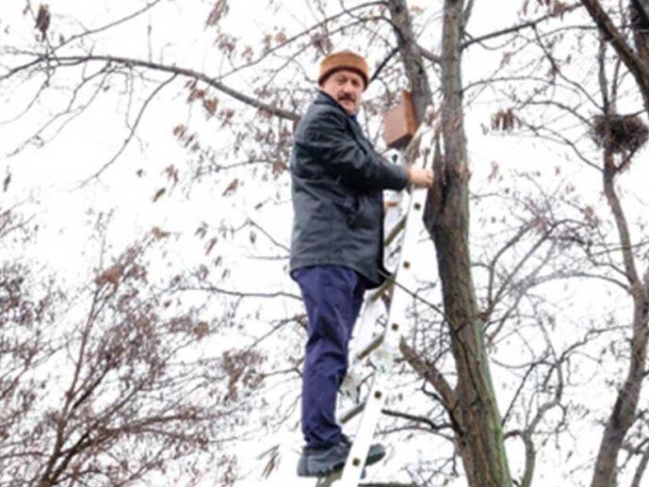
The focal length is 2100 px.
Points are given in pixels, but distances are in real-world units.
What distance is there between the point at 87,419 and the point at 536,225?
16.4 m

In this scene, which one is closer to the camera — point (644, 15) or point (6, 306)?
point (644, 15)

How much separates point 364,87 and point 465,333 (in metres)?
2.49

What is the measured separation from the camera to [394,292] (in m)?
7.87

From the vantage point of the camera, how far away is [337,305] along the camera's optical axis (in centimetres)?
758

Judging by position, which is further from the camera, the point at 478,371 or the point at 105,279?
the point at 105,279

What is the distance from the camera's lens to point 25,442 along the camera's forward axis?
2886 centimetres

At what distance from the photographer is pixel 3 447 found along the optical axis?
28.7m

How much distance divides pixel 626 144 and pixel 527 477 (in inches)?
128

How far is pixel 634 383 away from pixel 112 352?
553 inches

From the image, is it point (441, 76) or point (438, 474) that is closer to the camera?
point (441, 76)

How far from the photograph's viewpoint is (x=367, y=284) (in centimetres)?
817

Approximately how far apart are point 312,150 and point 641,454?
14.8m

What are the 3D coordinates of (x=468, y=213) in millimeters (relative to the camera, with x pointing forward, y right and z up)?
(10816, 743, 155)

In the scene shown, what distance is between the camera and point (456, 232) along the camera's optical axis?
10644 millimetres

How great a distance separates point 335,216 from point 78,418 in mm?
22787

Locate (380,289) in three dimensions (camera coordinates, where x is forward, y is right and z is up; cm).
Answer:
(845, 22, -19)

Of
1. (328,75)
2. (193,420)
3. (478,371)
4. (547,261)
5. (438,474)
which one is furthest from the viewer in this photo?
(193,420)

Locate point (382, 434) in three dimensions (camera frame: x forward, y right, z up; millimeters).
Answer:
(15846, 441, -1444)

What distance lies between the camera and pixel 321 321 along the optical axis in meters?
7.54

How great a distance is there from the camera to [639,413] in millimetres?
20656

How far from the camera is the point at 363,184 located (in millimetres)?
7938

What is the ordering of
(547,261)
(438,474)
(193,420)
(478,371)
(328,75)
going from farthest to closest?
1. (193,420)
2. (438,474)
3. (547,261)
4. (478,371)
5. (328,75)
